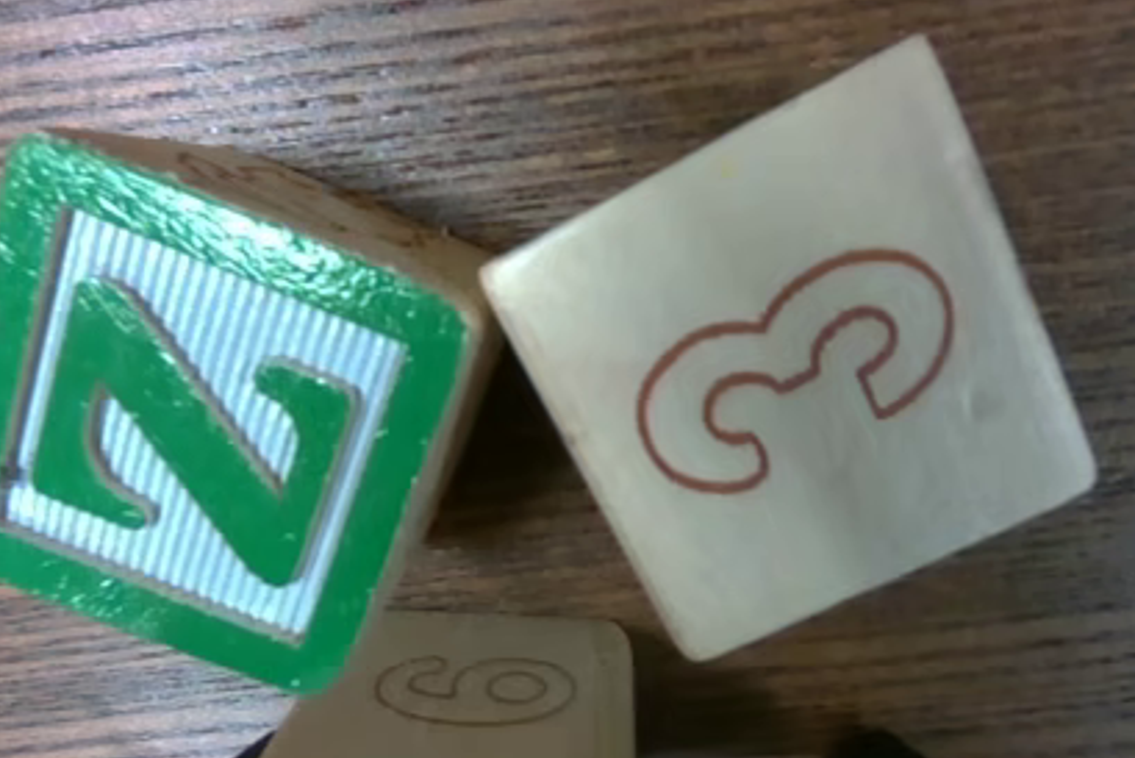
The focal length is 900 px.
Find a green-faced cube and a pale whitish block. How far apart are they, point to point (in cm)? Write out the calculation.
Green-faced cube: pixel (228, 342), depth ~ 5.6 cm
Pale whitish block: pixel (770, 317), depth ~ 5.4 cm
Offset in the image plane ~ 3.3 cm
Depth offset = 5.6 - 5.4 = 0.2 cm
Total distance = sqrt(offset in the image plane**2 + depth offset**2) = sqrt(3.3**2 + 0.2**2) = 3.3 cm
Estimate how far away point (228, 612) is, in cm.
6.1
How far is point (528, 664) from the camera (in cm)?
8.3
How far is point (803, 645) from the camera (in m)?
0.093
